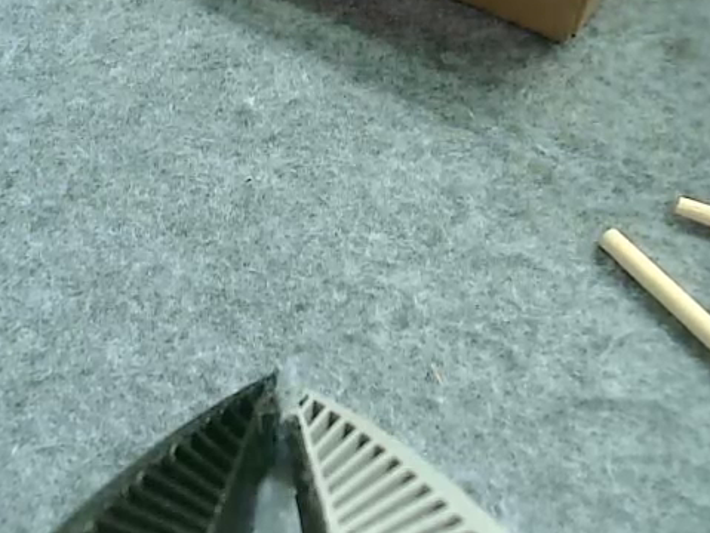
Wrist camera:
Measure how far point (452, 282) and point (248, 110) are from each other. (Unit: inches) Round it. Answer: 3
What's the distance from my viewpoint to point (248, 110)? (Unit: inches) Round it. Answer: 8
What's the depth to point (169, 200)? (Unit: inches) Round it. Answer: 8
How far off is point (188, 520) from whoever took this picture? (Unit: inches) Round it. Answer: 4
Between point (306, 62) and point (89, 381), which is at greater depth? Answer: point (306, 62)
